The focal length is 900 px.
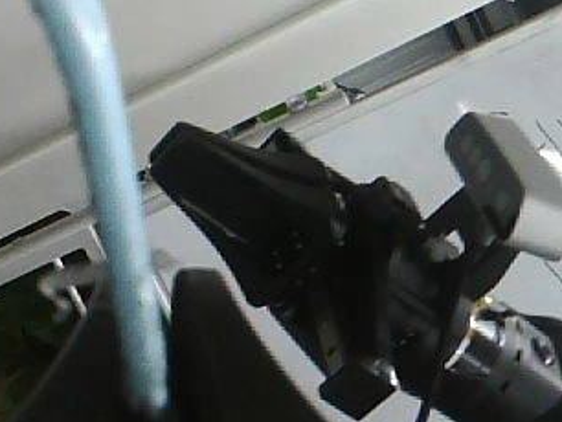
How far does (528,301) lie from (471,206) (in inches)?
28.76

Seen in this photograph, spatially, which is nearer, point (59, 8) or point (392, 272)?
point (59, 8)

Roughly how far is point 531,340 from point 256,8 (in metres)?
0.910

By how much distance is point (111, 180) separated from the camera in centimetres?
8.7

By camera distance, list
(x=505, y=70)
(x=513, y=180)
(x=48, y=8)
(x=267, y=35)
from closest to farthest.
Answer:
(x=48, y=8), (x=513, y=180), (x=505, y=70), (x=267, y=35)

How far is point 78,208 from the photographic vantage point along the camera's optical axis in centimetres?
136.0

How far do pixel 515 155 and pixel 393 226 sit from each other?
0.185ft

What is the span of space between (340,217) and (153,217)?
0.706 metres

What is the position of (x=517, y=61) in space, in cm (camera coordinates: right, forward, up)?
(25.7, 102.6, 16.6)

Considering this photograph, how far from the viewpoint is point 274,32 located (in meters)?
1.285

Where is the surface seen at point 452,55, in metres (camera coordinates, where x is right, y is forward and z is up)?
(0.191, 1.034, 0.175)

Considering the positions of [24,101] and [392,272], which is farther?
[24,101]

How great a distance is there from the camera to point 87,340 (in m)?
0.095

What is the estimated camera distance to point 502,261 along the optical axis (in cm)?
40.0

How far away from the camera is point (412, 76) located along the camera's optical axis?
1.032 m

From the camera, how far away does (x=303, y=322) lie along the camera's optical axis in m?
0.383

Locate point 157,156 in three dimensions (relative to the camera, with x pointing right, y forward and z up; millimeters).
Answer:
(-51, 372, 22)

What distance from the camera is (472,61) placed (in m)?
1.024

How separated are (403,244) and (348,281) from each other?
0.032 meters

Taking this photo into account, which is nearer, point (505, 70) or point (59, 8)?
point (59, 8)

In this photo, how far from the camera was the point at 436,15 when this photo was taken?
129.0 cm

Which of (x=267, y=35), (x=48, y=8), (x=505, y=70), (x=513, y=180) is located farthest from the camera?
(x=267, y=35)
